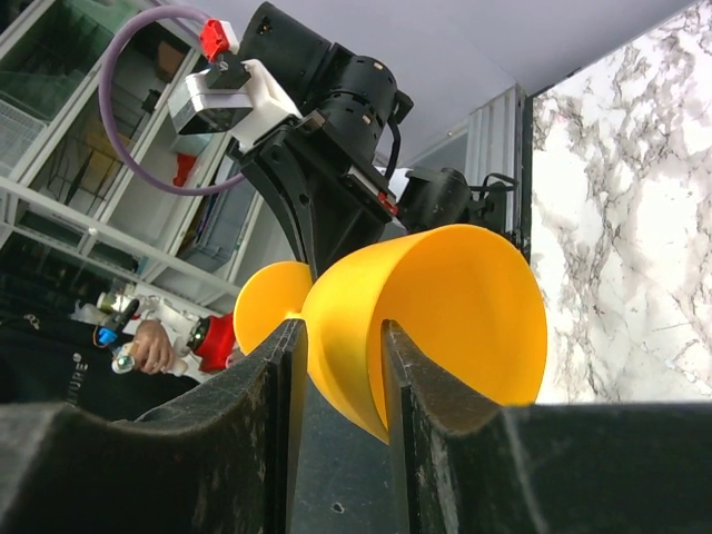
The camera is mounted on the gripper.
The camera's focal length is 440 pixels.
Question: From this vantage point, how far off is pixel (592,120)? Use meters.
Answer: 0.547 meters.

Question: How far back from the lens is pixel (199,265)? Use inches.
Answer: 84.5 inches.

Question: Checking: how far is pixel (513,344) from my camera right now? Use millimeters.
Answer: 188 millimeters.

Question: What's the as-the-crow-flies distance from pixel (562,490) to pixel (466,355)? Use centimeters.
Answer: 17.0 centimeters.

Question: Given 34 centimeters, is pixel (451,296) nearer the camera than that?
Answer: Yep.

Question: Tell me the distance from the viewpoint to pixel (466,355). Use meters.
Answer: 0.194 meters.

